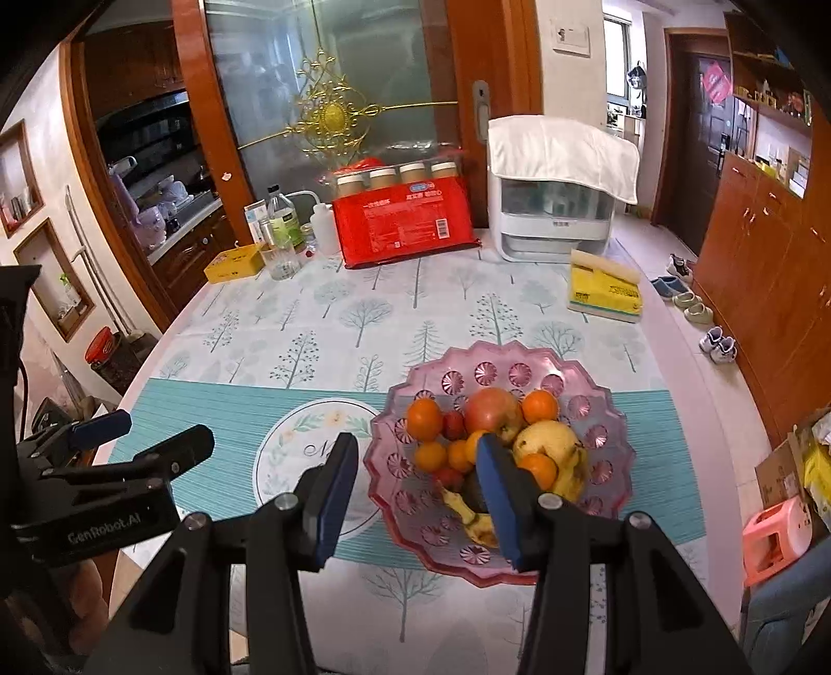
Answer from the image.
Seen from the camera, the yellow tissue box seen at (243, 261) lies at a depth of 71.3 centimetres.
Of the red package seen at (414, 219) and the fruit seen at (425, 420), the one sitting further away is the red package.
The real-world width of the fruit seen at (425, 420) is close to 3.7 centimetres.
